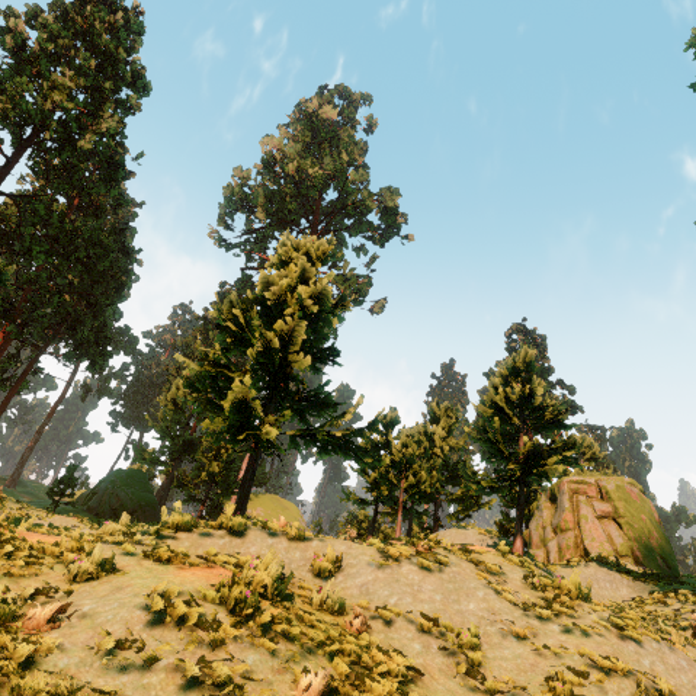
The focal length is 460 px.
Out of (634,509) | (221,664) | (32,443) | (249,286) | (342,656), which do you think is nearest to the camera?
(221,664)

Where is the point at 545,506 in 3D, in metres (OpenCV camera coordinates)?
(9.22, 7.27, 22.20)

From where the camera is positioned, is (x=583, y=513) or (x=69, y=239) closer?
(x=583, y=513)

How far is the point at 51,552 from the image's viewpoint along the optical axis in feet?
24.7

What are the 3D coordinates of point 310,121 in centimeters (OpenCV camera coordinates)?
(-482, -2917, 5750)

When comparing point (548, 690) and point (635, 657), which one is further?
point (635, 657)

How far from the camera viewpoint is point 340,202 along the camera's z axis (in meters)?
52.6

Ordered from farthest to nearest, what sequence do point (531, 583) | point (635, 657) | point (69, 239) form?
point (69, 239), point (531, 583), point (635, 657)

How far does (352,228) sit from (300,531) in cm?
4487

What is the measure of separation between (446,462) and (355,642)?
26.2 meters

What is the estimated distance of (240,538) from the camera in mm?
9233

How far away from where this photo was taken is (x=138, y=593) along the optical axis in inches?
242

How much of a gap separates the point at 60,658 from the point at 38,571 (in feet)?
8.41

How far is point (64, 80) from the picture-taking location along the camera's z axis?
24.4 metres

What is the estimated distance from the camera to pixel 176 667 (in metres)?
5.06

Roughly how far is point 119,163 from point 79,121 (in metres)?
3.60

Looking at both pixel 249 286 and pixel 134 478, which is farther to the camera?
pixel 249 286

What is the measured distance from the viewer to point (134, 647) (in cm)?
520

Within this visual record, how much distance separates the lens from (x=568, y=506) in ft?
67.7

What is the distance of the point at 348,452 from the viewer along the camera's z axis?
1435cm

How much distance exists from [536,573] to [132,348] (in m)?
68.7

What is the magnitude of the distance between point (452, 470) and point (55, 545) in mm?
26460

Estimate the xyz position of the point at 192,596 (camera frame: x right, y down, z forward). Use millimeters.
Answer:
(-2001, 3166, 6262)
